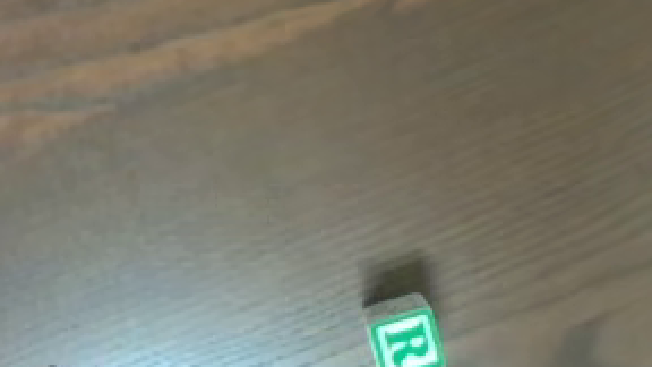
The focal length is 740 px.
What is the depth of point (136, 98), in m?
0.338
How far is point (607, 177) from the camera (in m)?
0.377
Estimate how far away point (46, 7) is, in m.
0.330
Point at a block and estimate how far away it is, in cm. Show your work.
Pixel: (408, 347)
Edges: (371, 348), (437, 329)
Span in the image = √((437 - 371)² + (348 - 329)²) = 69 px
Real span ≈ 3.1 cm
Distance from the camera = focal length · real span / span in the image = 740 · 3.1 / 69 = 33.2 cm
